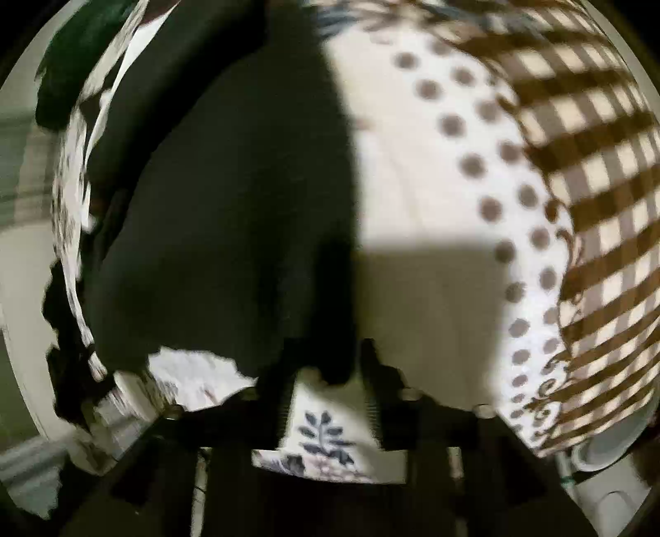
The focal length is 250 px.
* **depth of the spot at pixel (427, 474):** 1.9 in.
